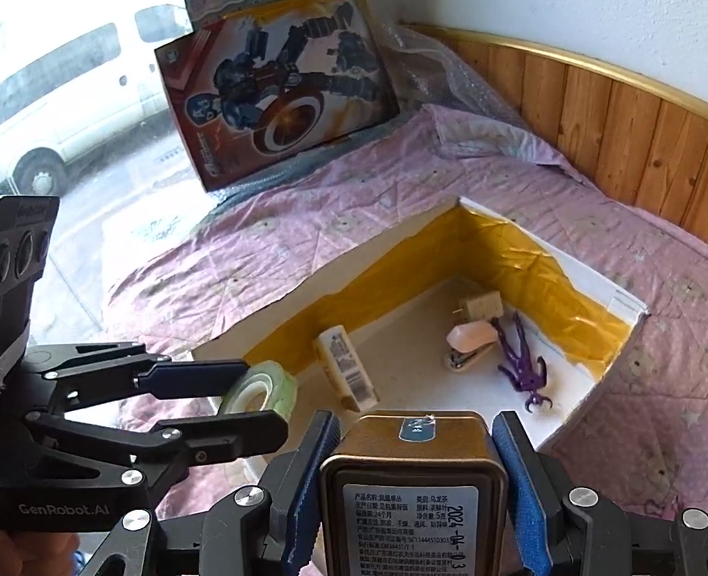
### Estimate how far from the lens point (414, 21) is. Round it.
31 inches

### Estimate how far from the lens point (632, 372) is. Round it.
13 inches

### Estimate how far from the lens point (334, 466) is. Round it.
3 inches

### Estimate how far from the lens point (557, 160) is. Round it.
24 inches

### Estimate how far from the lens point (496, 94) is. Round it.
26 inches

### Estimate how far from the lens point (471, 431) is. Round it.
4 inches

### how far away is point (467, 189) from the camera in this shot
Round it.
25 inches

